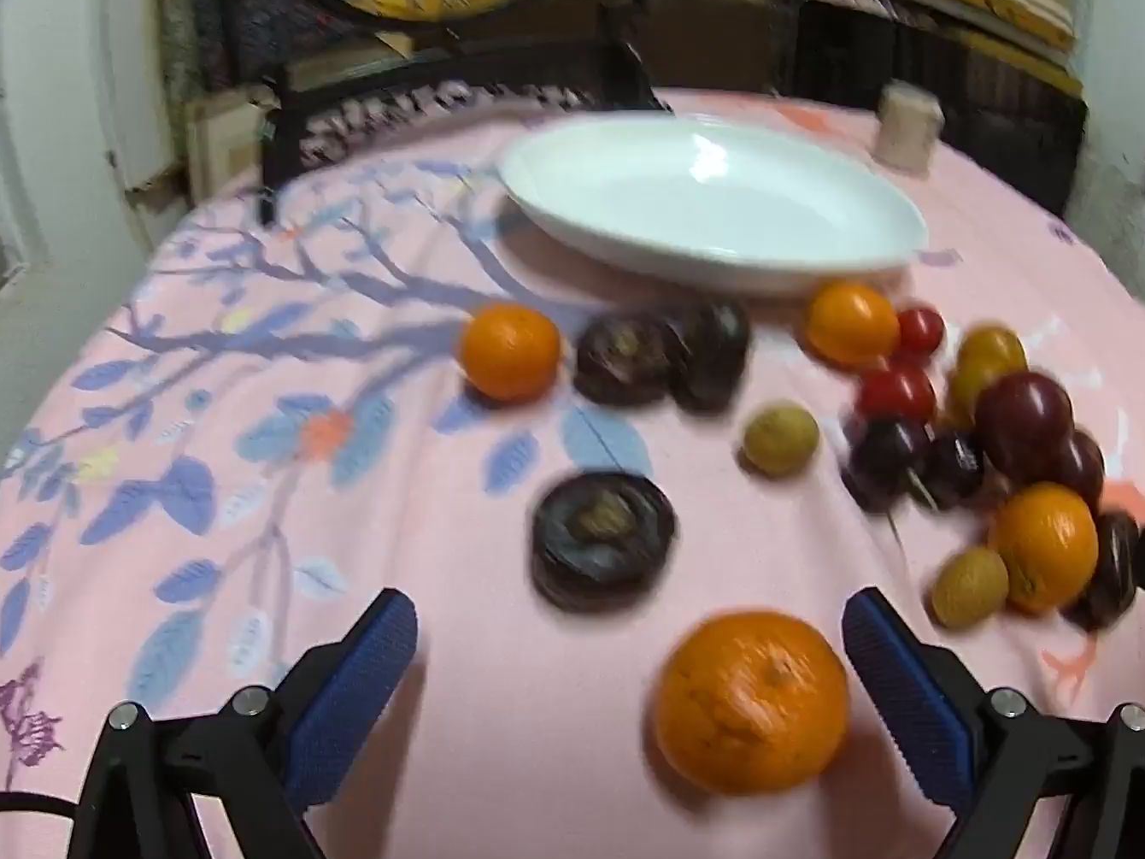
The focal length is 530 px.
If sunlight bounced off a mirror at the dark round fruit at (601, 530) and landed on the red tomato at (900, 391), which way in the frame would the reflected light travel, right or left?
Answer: right
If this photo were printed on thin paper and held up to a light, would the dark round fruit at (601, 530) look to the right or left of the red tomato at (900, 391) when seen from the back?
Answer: right
